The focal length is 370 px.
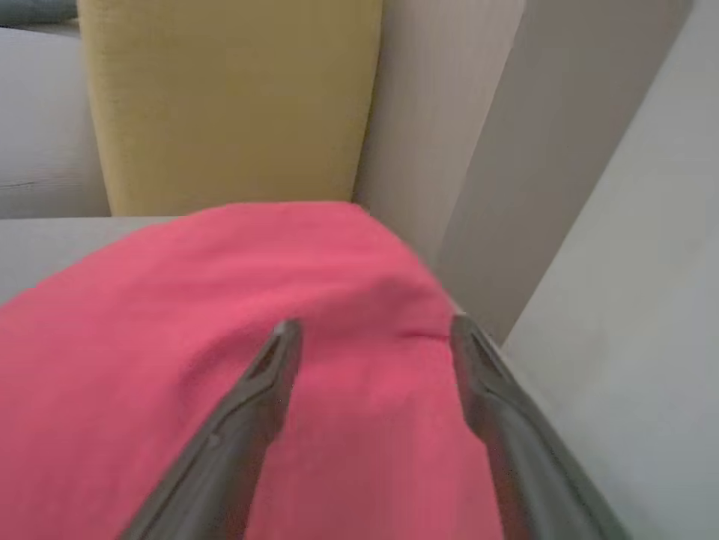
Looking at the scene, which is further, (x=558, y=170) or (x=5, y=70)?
(x=5, y=70)

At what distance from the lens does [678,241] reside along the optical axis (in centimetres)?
39.2

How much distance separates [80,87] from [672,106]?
930 mm

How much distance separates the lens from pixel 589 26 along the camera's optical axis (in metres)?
0.34

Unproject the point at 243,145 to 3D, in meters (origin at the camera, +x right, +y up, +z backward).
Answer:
(-0.130, 0.140, -0.430)

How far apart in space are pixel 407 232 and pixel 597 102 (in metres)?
0.25

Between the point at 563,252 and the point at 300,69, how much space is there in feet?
1.35

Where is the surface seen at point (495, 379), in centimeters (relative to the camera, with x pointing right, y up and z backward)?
(3.1, -2.5, -8.0)

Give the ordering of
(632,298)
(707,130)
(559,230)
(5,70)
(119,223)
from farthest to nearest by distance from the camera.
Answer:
(5,70), (559,230), (632,298), (707,130), (119,223)

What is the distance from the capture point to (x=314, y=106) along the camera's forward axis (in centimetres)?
44.2

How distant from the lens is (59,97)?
2.038ft

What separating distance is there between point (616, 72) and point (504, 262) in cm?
23.4

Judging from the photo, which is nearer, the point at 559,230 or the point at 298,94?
the point at 298,94

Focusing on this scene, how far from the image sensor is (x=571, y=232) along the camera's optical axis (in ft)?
1.64

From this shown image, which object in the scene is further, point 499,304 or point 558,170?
point 499,304

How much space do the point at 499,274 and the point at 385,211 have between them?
0.18m

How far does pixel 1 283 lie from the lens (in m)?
0.21

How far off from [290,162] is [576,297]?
0.42 meters

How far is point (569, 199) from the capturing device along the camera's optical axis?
468 millimetres

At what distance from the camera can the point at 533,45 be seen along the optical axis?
33.1cm

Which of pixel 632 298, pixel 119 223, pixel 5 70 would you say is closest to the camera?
pixel 119 223

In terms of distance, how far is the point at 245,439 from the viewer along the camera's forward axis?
0.07 m

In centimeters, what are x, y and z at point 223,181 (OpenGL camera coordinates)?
(-15.8, 10.2, -44.2)
